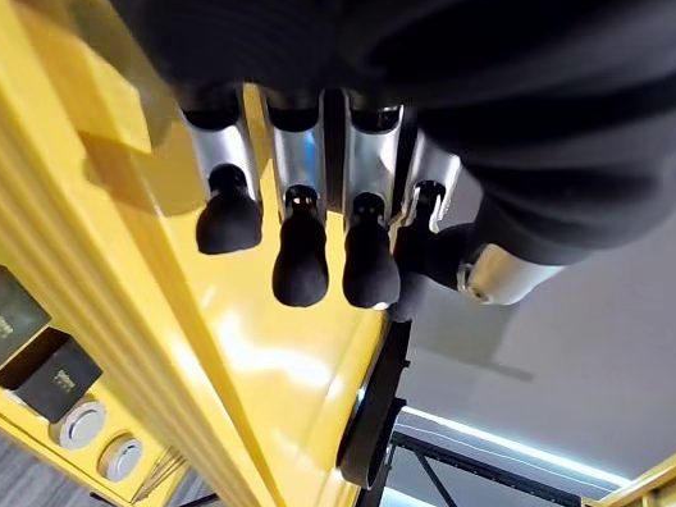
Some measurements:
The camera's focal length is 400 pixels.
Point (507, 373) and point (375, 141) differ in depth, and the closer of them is point (375, 141).
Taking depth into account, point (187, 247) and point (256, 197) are 0.051 m apart.
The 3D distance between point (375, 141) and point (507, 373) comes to 1.211 m.
